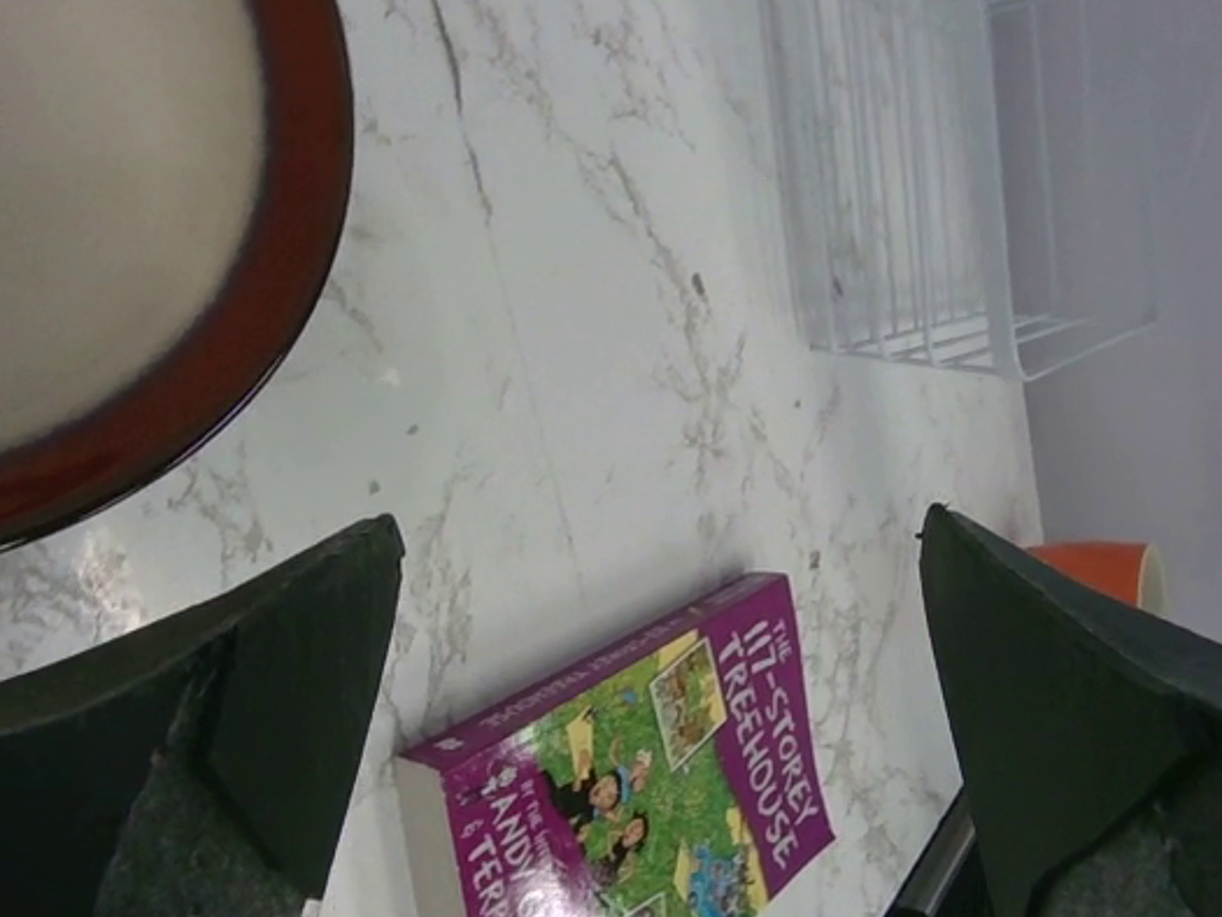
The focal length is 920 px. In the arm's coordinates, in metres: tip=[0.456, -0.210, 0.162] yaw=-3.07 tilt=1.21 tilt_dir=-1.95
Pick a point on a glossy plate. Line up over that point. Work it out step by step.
Glossy plate: pixel (131, 94)
Where the gripper would land: (245, 532)
Gap right in the picture ≈ -0.047 m
Gap up in the picture ≈ 0.096 m
Picture right, in the arm's axes = (cos(yaw), sin(yaw)) = (cos(-3.07), sin(-3.07)) = (-0.997, -0.072)
Picture up, in the arm's axes = (-sin(yaw), cos(yaw)) = (0.072, -0.997)
Move = gap right * picture right + gap up * picture up = -0.047 * (-0.997, -0.072) + 0.096 * (0.072, -0.997) = (0.054, -0.092) m
Target = tip + move = (0.456, -0.210) + (0.054, -0.092) = (0.510, -0.302) m
Distance to move = sqrt(0.054^2 + (-0.092)^2) = 0.107 m
Lined up before the move (within 0.02 m)? 0.107 >= 0.02, so no
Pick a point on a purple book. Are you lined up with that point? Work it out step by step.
Purple book: pixel (622, 811)
Where the gripper would land: (245, 532)
Gap right in the picture ≈ 0.133 m
Gap up in the picture ≈ -0.100 m
Picture right, in the arm's axes = (cos(yaw), sin(yaw)) = (cos(-3.07), sin(-3.07)) = (-0.997, -0.072)
Picture up, in the arm's axes = (-sin(yaw), cos(yaw)) = (0.072, -0.997)
Move = gap right * picture right + gap up * picture up = 0.133 * (-0.997, -0.072) + (-0.100) * (0.072, -0.997) = (-0.140, 0.090) m
Target = tip + move = (0.456, -0.210) + (-0.140, 0.090) = (0.316, -0.120) m
Distance to move = sqrt((-0.140)^2 + 0.090^2) = 0.166 m
Lined up (within 0.02 m)? 0.166 >= 0.02, so no
